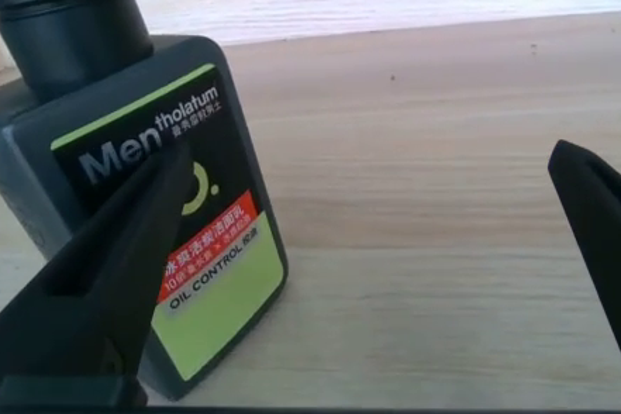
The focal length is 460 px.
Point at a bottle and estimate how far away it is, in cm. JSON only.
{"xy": [121, 92], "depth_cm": 11.5}
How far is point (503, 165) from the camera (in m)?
0.238
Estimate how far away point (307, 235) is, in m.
0.213
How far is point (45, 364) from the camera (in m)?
0.063
